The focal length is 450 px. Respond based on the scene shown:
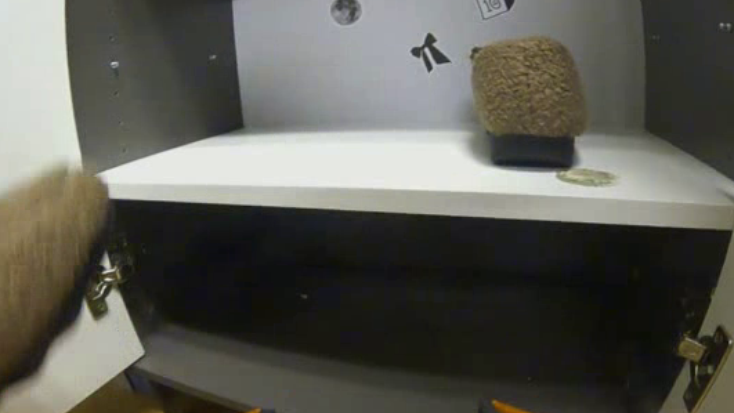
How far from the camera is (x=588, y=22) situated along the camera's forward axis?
1.295 ft

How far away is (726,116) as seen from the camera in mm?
208

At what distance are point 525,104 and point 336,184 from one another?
0.12 meters

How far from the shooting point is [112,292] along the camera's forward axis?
345 millimetres

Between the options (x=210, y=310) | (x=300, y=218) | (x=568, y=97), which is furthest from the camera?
(x=300, y=218)

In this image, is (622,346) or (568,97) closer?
(568,97)

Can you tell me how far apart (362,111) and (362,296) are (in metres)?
0.25

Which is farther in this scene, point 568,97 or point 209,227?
point 209,227

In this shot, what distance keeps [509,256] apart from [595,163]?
0.26m

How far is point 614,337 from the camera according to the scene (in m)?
0.34

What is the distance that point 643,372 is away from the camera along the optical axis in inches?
11.10

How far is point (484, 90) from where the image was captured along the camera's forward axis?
0.25m

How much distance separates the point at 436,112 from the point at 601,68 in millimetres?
199

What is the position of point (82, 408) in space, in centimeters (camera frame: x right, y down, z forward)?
(-37.4, 29.5, 42.9)

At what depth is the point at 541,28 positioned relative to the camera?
0.41 metres

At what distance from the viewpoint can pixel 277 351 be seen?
0.38 metres

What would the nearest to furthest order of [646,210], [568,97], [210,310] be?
[646,210] < [568,97] < [210,310]

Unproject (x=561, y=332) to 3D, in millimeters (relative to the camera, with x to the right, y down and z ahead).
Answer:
(183, 132, 369)

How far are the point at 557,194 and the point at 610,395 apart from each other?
21.5 centimetres

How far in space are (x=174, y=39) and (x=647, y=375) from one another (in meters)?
0.59

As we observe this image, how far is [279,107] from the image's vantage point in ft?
1.81

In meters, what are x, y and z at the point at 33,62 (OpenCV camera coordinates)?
(-0.268, -0.135, 0.261)

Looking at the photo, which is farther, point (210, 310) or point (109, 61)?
point (210, 310)
